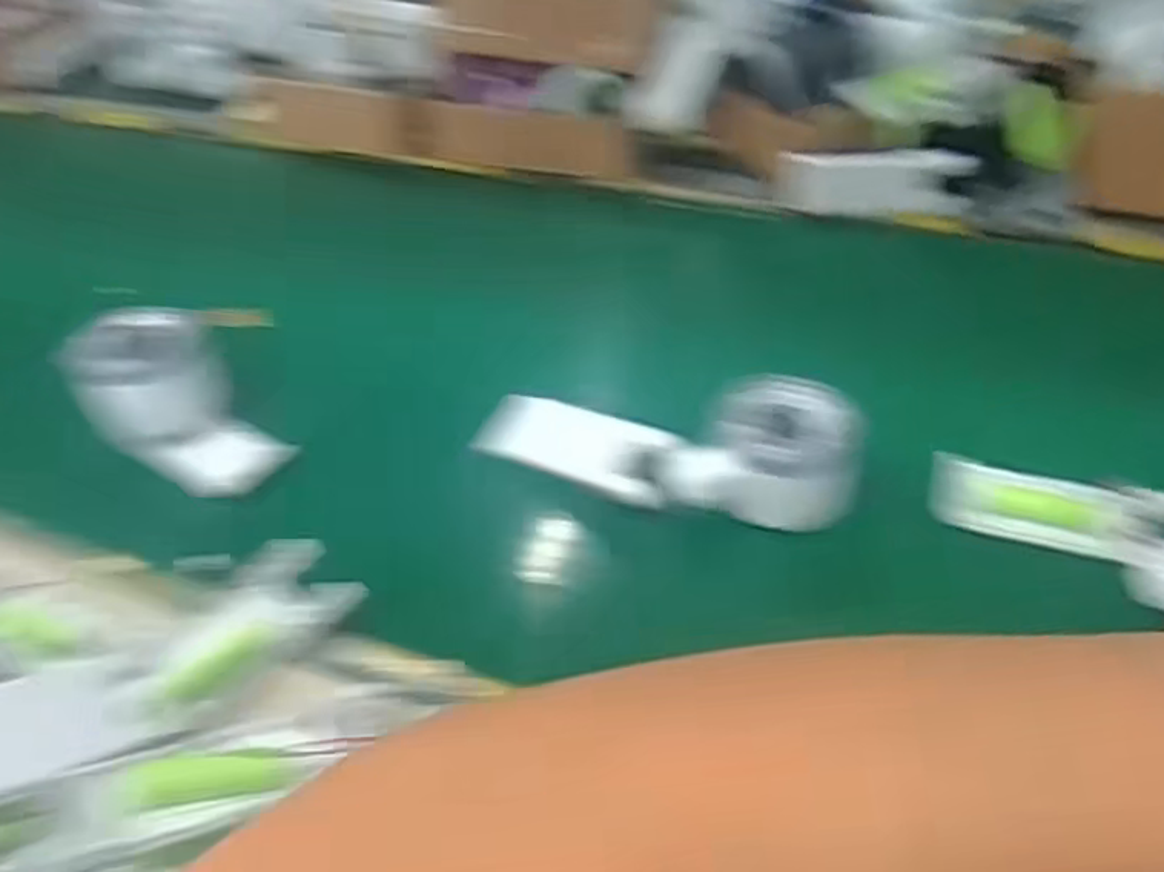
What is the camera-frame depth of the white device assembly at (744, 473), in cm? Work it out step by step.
Edge pixels: (488, 417), (858, 481)
True size across the view: about 18.6 cm
Size in pixels = sqrt((858 - 488)^2 + (481 - 417)^2) = 375 px
Focal length: about 950 px
Depth = focal length * true size / size in pixels = 950 * 18.6 / 375 = 47.1 cm
